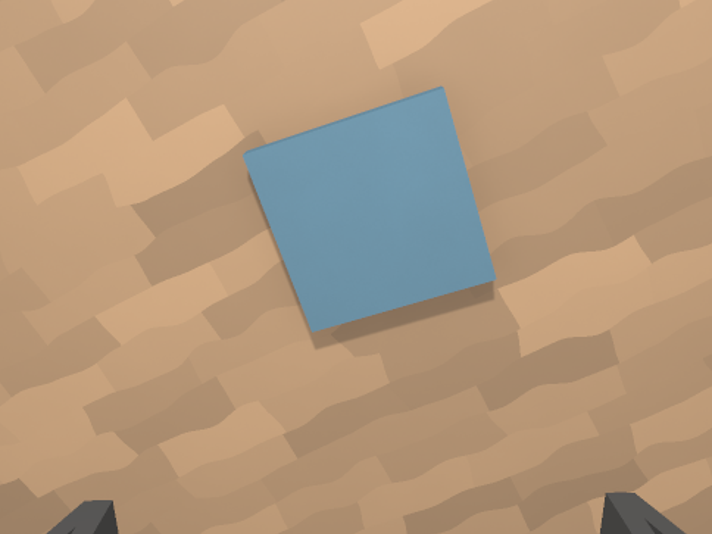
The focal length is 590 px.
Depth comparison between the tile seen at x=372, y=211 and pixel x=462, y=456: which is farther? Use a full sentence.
For the tile seen at x=372, y=211 versus pixel x=462, y=456, the deeper object is pixel x=462, y=456.

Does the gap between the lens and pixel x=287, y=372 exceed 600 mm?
no

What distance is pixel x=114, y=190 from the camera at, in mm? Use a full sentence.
In camera coordinates, pixel x=114, y=190 has a depth of 207 mm.

